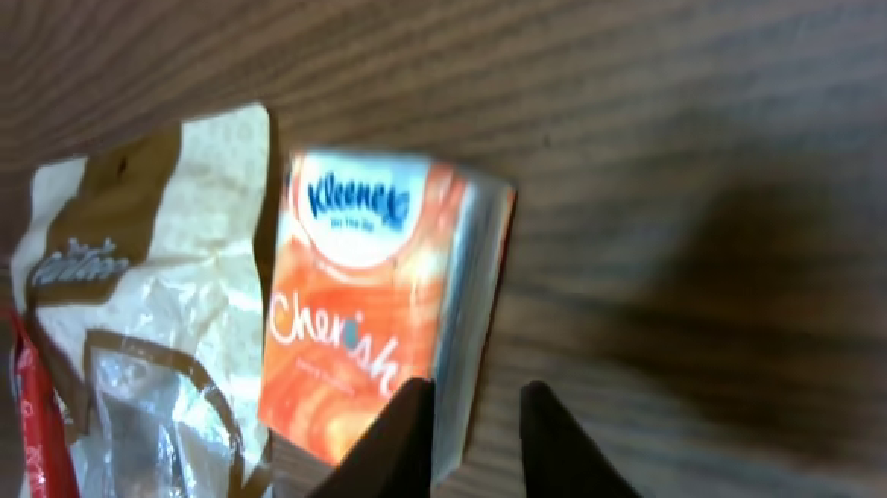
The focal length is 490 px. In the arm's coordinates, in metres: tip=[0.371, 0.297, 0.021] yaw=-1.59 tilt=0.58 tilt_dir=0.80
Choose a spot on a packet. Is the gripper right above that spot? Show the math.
Packet: at (392, 219)
Where the gripper would land: (530, 362)
Offset right in the image ≈ -0.023 m
Offset up in the image ≈ 0.035 m
Image right, in the arm's axes = (cos(yaw), sin(yaw)) = (cos(-1.59), sin(-1.59)) = (-0.019, -1.000)
Image up, in the arm's axes = (-sin(yaw), cos(yaw)) = (1.000, -0.019)
Move = offset right * image right + offset up * image up = -0.023 * (-0.019, -1.000) + 0.035 * (1.000, -0.019) = (0.035, 0.022) m
Target = tip + move = (0.371, 0.297) + (0.035, 0.022) = (0.406, 0.319) m
Length of the move = sqrt(0.035^2 + 0.022^2) = 0.041 m
Lined up (within 0.02 m)? 0.041 >= 0.02, so no
